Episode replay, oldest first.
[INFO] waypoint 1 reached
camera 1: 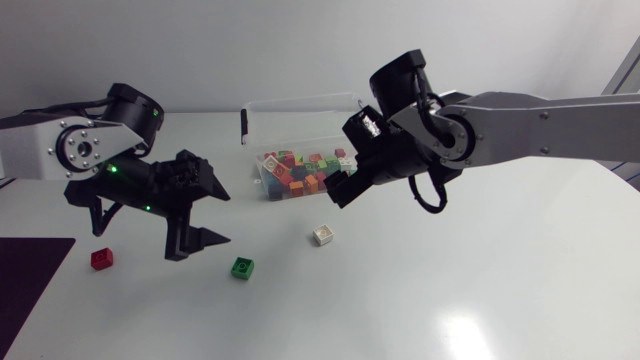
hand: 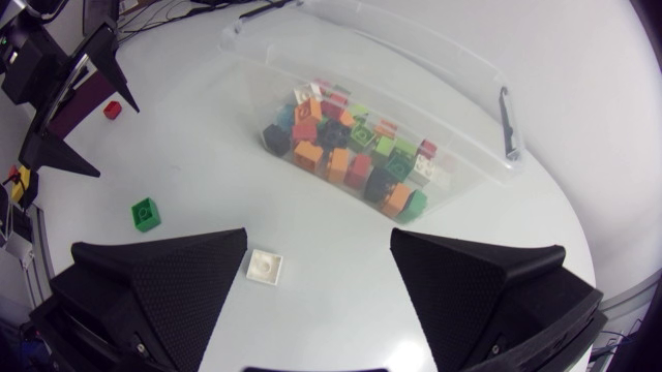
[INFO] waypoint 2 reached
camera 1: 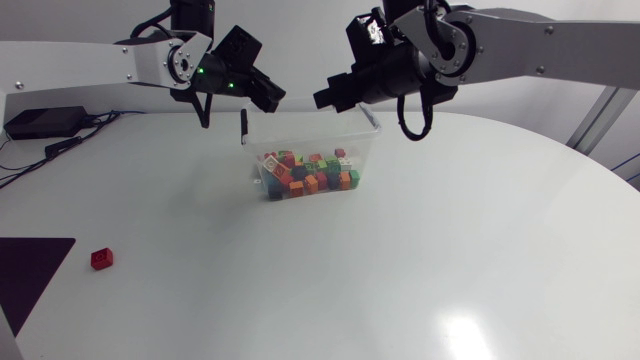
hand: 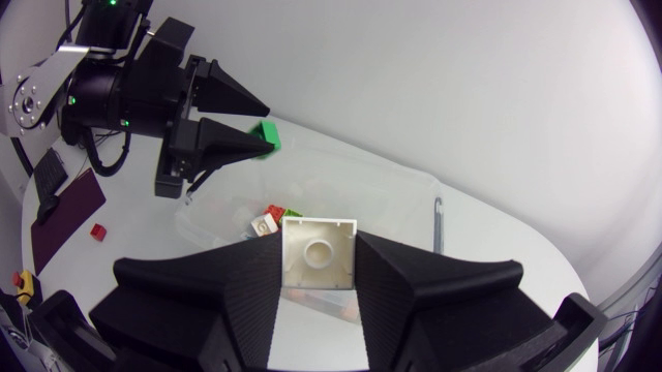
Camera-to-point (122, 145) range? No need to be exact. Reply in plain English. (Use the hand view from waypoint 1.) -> 30cm.
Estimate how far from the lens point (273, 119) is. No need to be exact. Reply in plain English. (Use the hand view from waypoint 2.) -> 73cm or so.
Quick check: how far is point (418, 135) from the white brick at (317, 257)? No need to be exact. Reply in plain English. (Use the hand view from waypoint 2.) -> Best guess: 51cm.
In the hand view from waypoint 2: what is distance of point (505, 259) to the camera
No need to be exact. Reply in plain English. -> Somewhere near 37cm.
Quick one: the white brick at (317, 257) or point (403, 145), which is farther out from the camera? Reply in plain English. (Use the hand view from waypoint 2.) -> Point (403, 145) is deeper.
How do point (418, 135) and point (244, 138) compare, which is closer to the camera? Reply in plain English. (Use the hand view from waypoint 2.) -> point (244, 138)
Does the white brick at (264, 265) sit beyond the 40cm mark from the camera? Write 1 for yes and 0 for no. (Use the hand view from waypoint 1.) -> 0
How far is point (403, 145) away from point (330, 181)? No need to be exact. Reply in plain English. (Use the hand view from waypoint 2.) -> Approximately 31cm.
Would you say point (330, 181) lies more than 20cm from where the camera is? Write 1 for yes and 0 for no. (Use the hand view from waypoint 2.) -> 1
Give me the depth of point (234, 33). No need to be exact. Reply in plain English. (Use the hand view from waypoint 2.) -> Around 63cm.
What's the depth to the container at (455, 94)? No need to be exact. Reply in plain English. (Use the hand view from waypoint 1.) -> 26cm or so.
